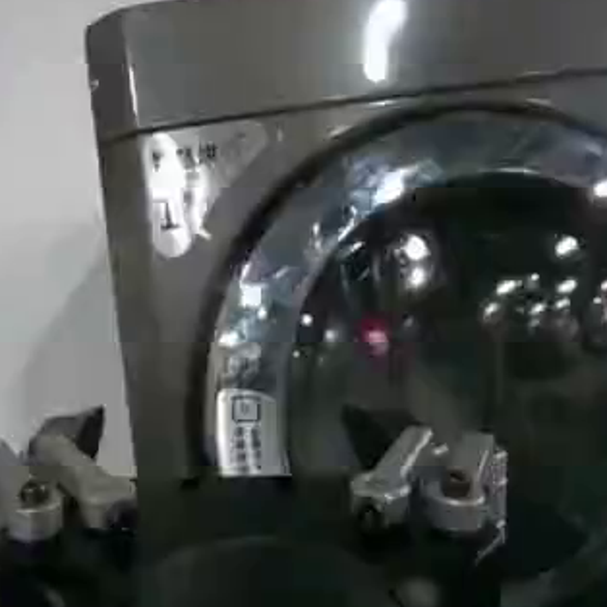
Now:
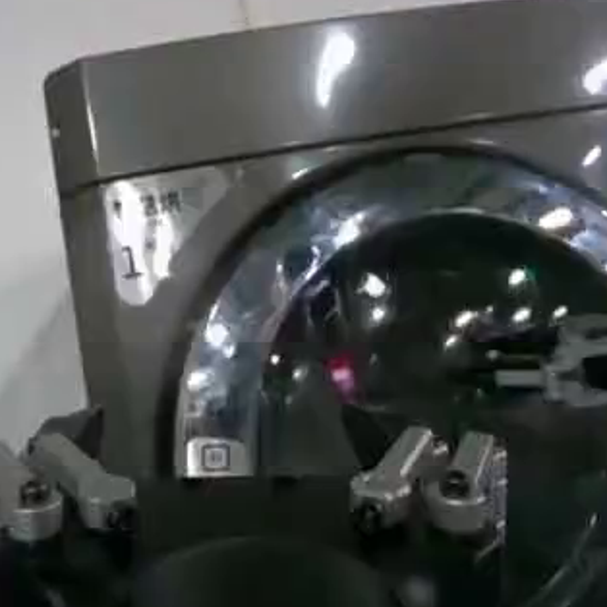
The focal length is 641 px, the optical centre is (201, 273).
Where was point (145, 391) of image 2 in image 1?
[177, 347]
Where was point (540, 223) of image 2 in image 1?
[594, 188]
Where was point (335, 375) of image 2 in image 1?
[369, 338]
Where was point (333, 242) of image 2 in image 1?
[371, 201]
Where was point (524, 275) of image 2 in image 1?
[574, 242]
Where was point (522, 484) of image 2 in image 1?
[557, 452]
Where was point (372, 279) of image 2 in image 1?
[411, 240]
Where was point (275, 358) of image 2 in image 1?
[307, 318]
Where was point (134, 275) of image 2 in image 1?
[171, 227]
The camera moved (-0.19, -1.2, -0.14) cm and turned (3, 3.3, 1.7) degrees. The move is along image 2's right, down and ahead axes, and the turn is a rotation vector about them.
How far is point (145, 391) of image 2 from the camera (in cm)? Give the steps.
Match in image 1: (177, 347)
Lens distortion: small
With the camera's turn undone = (177, 347) rotated by (-3, -3.3, -1.7) degrees = (142, 383)
Disparity in y = 383 − 391 = -8 px, too small to triangulate
Estimated depth ≈ 61.7 cm
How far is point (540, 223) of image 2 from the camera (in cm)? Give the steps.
Match in image 1: (594, 188)
Lens distortion: small
With the camera's turn undone = (594, 188) rotated by (-3, -3.3, -1.7) degrees = (541, 214)
Disparity in y = 214 − 223 = -9 px, too small to triangulate
Estimated depth ≈ 67.3 cm
